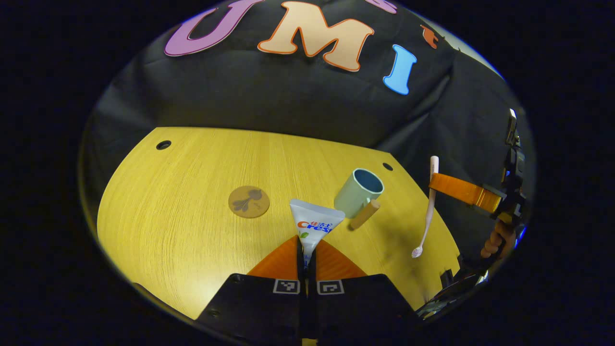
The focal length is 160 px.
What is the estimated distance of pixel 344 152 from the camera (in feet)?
1.908

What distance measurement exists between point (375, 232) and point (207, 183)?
39.7 cm

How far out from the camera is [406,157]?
2.819ft

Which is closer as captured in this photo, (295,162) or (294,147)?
(295,162)

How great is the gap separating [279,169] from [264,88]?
0.293 meters

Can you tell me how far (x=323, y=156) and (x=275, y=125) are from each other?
210 mm

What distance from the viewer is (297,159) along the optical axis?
451mm

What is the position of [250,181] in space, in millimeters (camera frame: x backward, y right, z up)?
(-331, -129, -13)

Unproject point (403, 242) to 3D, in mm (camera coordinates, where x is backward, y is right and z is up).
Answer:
(-300, 244, -192)

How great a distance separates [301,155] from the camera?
0.472 m

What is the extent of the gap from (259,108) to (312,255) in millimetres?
488

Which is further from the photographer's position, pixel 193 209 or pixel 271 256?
pixel 193 209

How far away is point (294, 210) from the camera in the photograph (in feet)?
0.425

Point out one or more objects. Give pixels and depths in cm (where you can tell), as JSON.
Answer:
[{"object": "round brown coaster", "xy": [249, 202], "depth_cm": 28.4}, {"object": "yellow wooden desktop", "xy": [182, 216], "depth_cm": 20.3}, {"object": "pale green cup", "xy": [357, 192], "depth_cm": 28.0}, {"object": "white toothbrush", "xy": [428, 212]}, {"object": "toothpaste", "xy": [314, 223], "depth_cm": 12.5}]

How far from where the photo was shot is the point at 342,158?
54.1cm

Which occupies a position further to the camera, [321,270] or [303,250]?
[303,250]

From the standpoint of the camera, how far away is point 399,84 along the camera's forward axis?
45.8 cm

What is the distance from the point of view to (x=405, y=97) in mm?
516
